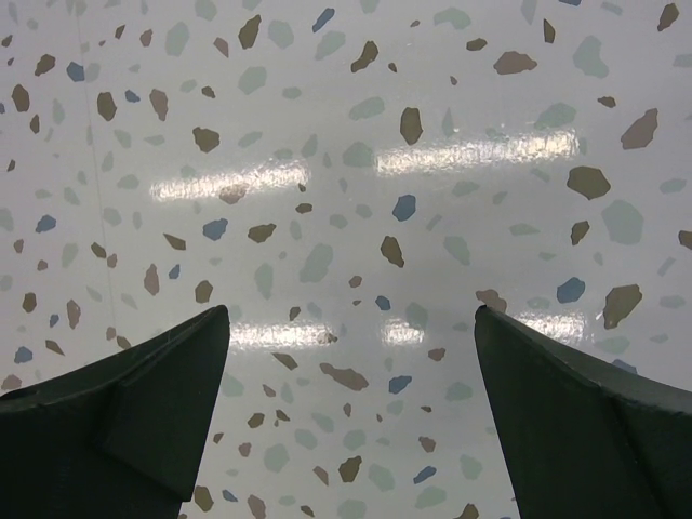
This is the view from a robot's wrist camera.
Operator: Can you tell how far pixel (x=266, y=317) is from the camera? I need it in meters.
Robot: 0.268 m or so.
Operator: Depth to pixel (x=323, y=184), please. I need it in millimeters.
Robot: Around 252 mm.
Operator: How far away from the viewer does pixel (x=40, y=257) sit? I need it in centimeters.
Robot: I'd say 30.4 cm.
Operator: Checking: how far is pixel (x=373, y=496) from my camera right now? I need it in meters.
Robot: I'd estimate 0.264 m.
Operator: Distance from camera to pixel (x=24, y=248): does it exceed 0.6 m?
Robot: no
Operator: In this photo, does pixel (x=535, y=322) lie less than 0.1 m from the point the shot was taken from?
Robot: no
